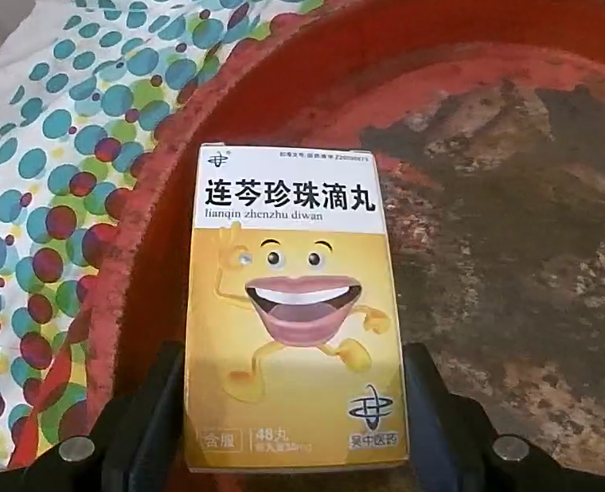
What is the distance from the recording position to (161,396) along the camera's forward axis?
90mm

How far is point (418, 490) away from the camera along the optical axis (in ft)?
0.448

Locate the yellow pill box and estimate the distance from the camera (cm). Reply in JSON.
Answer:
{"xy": [293, 303], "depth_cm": 11.3}

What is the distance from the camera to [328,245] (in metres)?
0.120

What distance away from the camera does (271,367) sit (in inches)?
4.24

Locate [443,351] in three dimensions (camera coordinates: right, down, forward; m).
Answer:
(0.046, 0.035, 0.154)

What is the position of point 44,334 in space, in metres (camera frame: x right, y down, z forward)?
(-0.171, 0.060, 0.291)

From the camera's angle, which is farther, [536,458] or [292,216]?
[292,216]

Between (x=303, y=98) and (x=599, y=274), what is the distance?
0.134 meters

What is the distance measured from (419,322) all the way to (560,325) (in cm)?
5.3

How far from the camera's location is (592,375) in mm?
148

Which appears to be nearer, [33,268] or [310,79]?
[310,79]

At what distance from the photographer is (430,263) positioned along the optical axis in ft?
0.546

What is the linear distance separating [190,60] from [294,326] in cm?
26.8

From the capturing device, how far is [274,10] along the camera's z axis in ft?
0.711

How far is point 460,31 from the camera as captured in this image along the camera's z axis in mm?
199

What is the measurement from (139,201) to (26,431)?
96mm

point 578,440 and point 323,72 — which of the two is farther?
point 323,72
